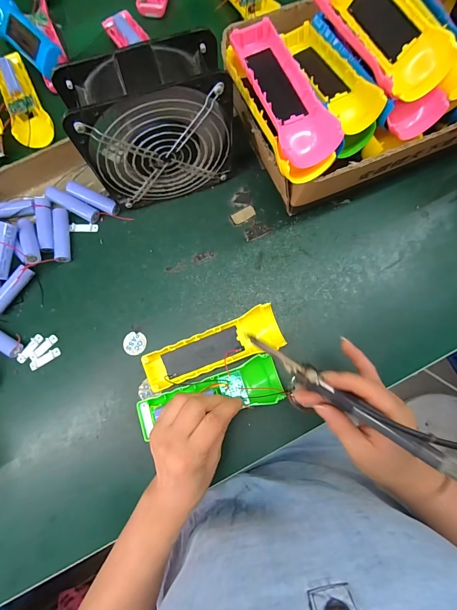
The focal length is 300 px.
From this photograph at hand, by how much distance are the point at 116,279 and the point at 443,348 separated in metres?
0.40

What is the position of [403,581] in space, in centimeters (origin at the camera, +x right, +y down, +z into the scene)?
(10.3, 16.3, 17.7)

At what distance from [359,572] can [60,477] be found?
30.3 cm

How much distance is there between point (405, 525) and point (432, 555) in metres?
0.02

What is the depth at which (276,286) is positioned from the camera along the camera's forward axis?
1.190 ft

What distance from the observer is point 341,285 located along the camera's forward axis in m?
0.36

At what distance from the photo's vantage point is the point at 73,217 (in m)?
0.39

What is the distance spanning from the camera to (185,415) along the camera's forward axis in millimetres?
265

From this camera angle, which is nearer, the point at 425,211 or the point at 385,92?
the point at 385,92

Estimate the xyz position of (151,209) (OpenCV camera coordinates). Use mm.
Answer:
(-98, -123, 386)

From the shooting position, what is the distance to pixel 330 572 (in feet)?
0.61

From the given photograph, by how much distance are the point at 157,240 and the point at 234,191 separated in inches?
4.59

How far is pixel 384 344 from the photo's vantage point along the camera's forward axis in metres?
0.35

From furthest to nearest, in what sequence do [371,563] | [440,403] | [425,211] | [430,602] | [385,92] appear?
1. [440,403]
2. [425,211]
3. [385,92]
4. [371,563]
5. [430,602]

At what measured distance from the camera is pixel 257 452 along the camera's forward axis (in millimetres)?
327

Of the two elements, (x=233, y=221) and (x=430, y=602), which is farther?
(x=233, y=221)

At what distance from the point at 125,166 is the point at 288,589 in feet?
1.20

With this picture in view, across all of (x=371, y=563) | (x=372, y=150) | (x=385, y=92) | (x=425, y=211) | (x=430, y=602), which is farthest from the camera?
(x=425, y=211)

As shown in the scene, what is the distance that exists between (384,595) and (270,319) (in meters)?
0.23

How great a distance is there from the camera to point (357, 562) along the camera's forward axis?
0.619 feet

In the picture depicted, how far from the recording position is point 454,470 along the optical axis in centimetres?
20.8

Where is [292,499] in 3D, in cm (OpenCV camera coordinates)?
(5.5, 16.5, 25.4)

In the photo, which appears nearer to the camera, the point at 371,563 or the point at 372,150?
the point at 371,563
